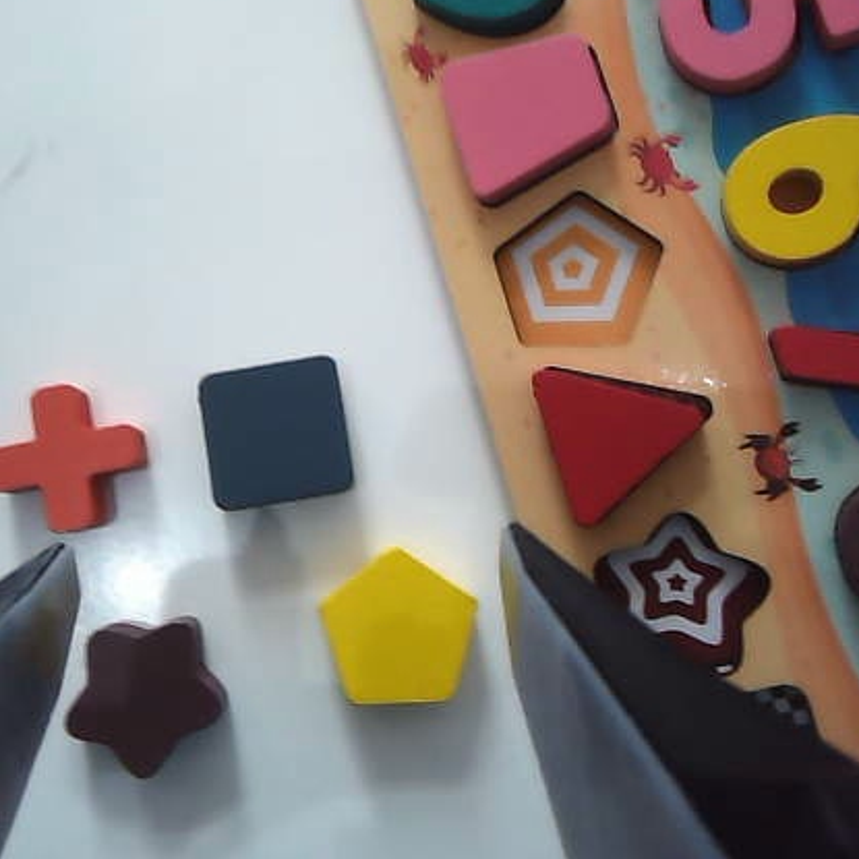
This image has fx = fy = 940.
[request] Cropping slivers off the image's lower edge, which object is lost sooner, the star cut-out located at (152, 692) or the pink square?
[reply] The star cut-out
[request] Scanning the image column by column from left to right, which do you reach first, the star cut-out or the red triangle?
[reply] The star cut-out
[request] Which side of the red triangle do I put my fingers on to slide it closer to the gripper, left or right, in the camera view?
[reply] Right
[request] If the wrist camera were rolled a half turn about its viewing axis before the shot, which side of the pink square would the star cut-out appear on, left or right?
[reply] Right
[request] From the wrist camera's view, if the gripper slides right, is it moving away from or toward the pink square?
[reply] Toward
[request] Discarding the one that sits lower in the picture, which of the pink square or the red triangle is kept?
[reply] The pink square
